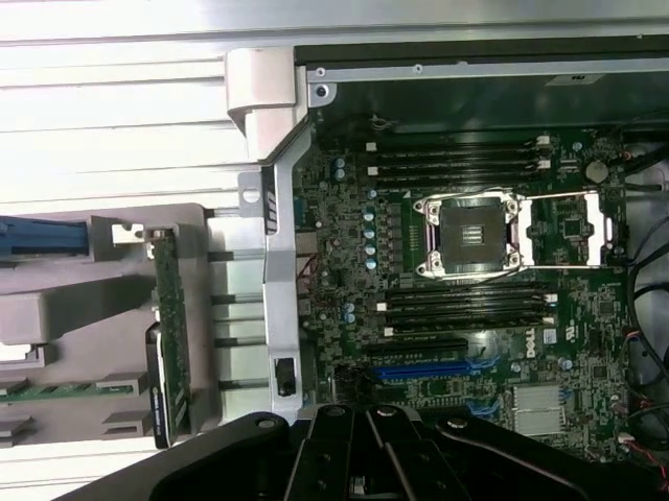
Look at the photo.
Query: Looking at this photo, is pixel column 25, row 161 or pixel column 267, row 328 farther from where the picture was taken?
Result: Pixel column 25, row 161
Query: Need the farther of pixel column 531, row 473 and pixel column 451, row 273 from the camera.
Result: Pixel column 451, row 273
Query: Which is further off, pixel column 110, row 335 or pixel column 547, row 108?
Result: Pixel column 110, row 335
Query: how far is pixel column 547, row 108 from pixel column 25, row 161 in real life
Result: 44.1 cm
